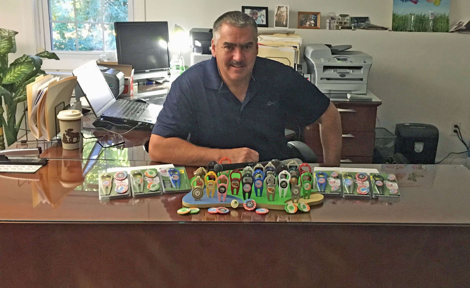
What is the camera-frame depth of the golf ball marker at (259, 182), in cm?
127.1
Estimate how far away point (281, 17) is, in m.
3.529
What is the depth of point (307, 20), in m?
3.557
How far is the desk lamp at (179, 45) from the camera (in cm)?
347.5
